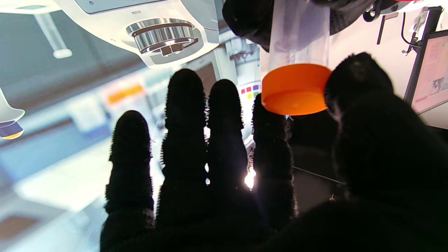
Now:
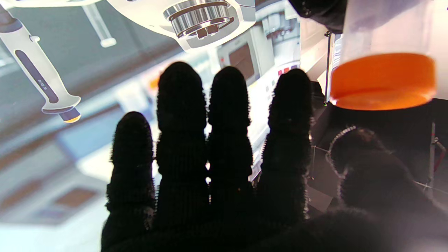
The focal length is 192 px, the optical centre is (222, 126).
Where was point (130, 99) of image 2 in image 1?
[86, 113]
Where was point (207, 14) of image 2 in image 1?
[172, 34]
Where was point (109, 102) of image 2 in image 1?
[60, 116]
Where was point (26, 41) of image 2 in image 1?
out of view
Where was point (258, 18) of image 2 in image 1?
[221, 40]
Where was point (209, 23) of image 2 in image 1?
[173, 41]
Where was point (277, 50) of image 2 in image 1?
[239, 71]
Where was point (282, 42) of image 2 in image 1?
[244, 64]
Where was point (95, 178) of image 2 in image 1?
[37, 202]
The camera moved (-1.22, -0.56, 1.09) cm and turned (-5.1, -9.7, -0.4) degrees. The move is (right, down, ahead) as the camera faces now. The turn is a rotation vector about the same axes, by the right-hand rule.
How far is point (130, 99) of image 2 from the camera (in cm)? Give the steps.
In image 1: (86, 113)
Lens distortion: small
Without the rotation = (86, 113) rotated by (5.1, 9.7, 0.4) degrees = (129, 97)
Parallax in y = 97 − 99 = -2 px, too small to triangulate
Depth ≈ 55.7 cm
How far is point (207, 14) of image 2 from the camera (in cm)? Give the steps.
In image 1: (172, 34)
Lens distortion: small
Without the rotation = (172, 34) rotated by (5.1, 9.7, 0.4) degrees = (205, 15)
Parallax in x = 205 − 207 = -2 px, too small to triangulate
Depth ≈ 70.5 cm
